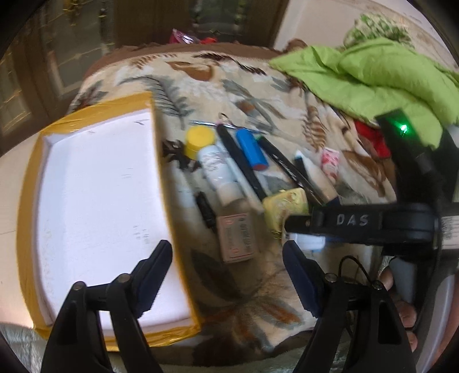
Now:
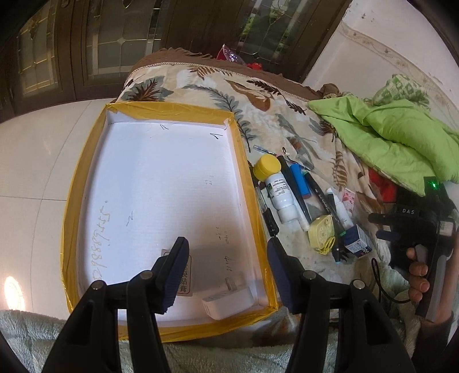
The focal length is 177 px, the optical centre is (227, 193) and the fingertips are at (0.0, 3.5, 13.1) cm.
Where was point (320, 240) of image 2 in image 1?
[280, 221]
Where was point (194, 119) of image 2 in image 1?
[117, 113]
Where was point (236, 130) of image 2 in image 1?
[153, 109]
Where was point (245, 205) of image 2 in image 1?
[161, 193]
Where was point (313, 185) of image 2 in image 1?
[270, 151]
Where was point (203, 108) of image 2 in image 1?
[121, 99]
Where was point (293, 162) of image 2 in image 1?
[240, 128]
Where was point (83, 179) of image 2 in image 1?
[29, 206]
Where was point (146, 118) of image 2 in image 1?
[76, 129]
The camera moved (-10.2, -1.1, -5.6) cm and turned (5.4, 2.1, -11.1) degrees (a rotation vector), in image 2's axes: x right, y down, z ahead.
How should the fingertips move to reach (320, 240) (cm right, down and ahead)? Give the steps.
Match in image 1: (280, 221)
Lens distortion: too large to triangulate
Depth by eye ≈ 25.1 cm
Right of the camera ≈ 15.0 cm
Down from the camera ≈ 7.6 cm
From the fingertips = (right, down, depth) - fingertips = (15.0, 7.6, 25.1) - (0.0, 3.5, 13.1) = (15.0, 4.1, 12.0) cm
Is that point where the fingertips would close? no
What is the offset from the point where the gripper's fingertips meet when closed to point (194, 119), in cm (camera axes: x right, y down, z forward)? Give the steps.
Match in image 1: (117, 113)
Lens distortion: too large to triangulate
Depth by eye ≈ 28.7 cm
Right of the camera ≈ -5.8 cm
Down from the camera ≈ -13.0 cm
From the fingertips = (right, down, depth) - fingertips = (-5.8, -13.0, 28.7) - (0.0, 3.5, 13.1) = (-5.8, -16.5, 15.6) cm
Is that point where the fingertips would close? no
